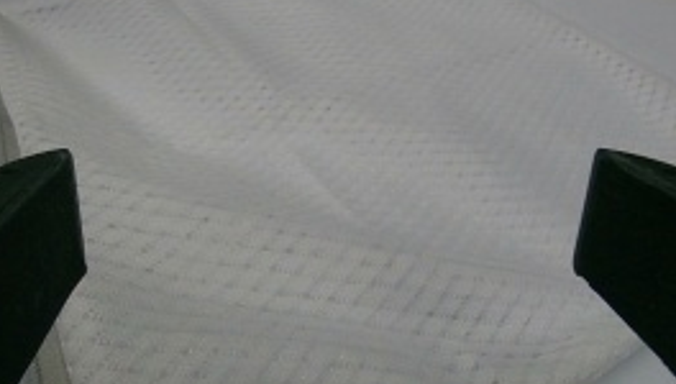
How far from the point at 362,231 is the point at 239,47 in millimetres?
125

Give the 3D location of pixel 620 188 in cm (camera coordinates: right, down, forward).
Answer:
(4.4, -0.1, 9.3)

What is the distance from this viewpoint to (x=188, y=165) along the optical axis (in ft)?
0.681

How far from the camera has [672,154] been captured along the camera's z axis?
0.253 m

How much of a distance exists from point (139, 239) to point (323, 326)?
6.6cm

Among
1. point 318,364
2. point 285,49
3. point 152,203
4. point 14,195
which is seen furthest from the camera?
point 285,49

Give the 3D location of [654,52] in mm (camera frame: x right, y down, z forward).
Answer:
(172, -77, 318)

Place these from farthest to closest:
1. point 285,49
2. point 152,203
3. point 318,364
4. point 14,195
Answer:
point 285,49
point 152,203
point 318,364
point 14,195

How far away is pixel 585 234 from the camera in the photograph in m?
0.102

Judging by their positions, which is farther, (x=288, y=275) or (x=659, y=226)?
(x=288, y=275)

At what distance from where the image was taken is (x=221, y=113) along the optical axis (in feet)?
0.761

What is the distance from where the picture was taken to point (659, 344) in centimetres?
8.8

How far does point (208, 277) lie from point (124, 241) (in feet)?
0.102

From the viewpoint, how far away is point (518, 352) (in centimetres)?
17.3

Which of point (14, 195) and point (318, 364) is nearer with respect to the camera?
point (14, 195)

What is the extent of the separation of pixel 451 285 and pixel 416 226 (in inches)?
1.00

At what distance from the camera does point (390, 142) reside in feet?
0.766

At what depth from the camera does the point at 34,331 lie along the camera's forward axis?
3.03 inches

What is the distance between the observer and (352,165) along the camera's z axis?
0.220 meters

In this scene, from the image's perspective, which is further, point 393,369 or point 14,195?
point 393,369

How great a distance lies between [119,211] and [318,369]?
0.279 feet

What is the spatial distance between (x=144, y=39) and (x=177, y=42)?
0.055 feet

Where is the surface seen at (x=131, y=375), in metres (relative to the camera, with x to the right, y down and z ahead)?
(-0.055, 0.049, 0.147)
